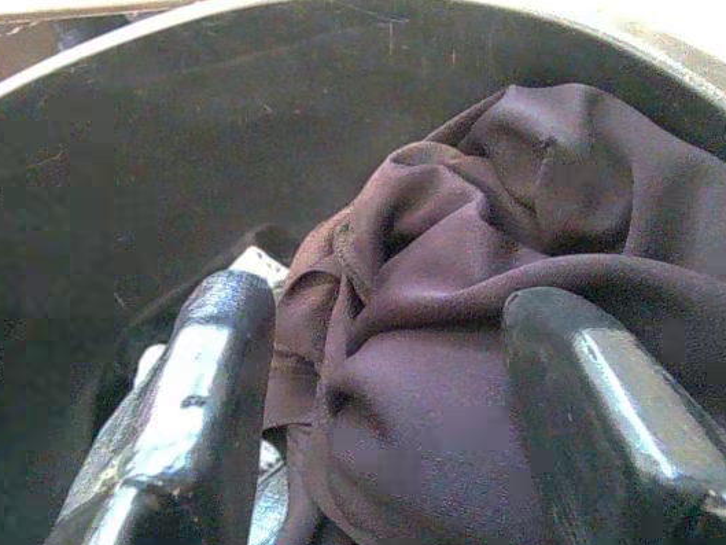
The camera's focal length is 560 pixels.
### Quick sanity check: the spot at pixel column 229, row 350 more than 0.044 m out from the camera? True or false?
True

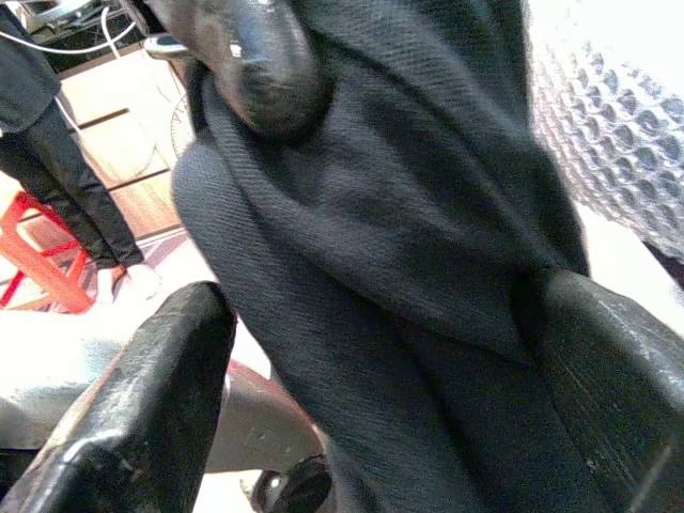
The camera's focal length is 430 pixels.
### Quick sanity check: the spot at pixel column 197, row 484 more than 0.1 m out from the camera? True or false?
False

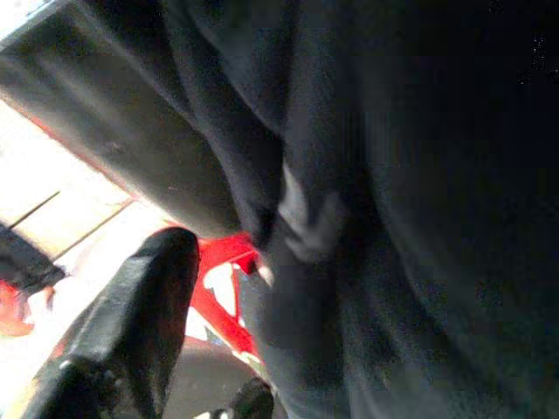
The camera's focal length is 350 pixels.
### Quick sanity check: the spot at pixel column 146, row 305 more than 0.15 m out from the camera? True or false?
False

